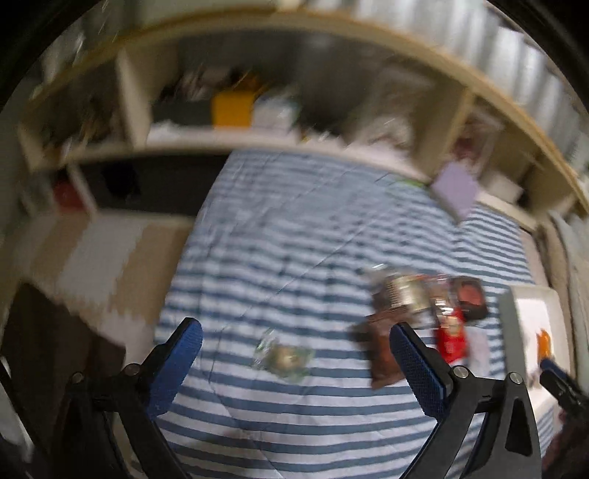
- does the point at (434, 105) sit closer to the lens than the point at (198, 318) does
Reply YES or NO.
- NO
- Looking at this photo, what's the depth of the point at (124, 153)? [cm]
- 41.8 cm
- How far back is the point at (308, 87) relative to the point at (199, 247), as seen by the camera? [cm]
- 24.5 cm
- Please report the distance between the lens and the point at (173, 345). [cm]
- 7.8 cm
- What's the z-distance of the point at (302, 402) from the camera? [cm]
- 19.8 cm
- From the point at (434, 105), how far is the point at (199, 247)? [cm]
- 51.9 cm
